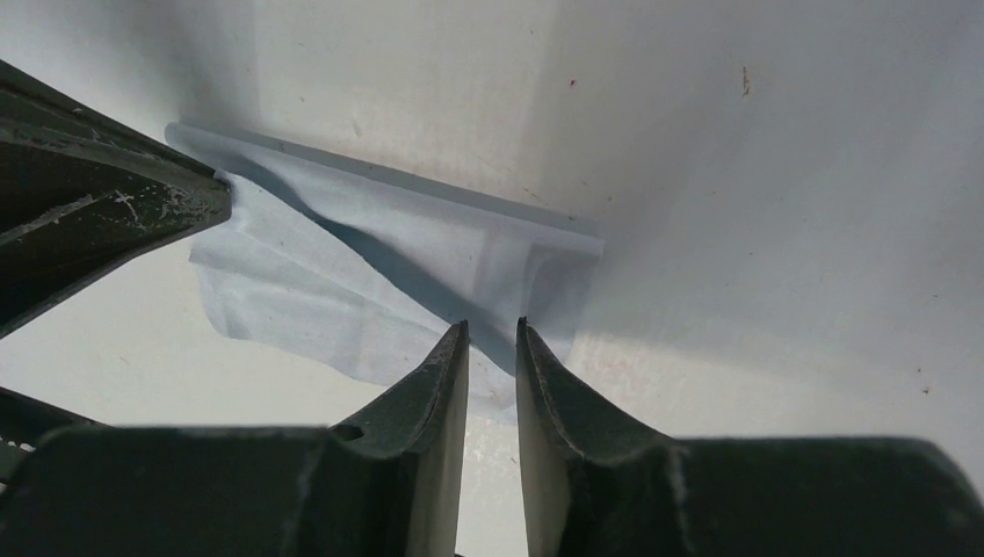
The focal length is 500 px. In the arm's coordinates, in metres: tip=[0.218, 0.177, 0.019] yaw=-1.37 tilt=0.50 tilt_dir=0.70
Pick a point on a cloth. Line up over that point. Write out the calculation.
Cloth: at (360, 254)
Spot straight below the gripper: (499, 318)
Gap right in the picture ~ -0.044 m
Gap up in the picture ~ 0.017 m
Picture right, in the arm's axes = (cos(yaw), sin(yaw)) = (cos(-1.37), sin(-1.37)) = (0.199, -0.980)
Picture up, in the arm's axes = (-sin(yaw), cos(yaw)) = (0.980, 0.199)
Move = gap right * picture right + gap up * picture up = -0.044 * (0.199, -0.980) + 0.017 * (0.980, 0.199) = (0.008, 0.047) m
Goal = tip + move = (0.218, 0.177) + (0.008, 0.047) = (0.226, 0.224) m
Distance to move = sqrt(0.008**2 + 0.047**2) = 0.048 m
Lined up to begin with (within 0.02 m)? 0.048 >= 0.02, so no
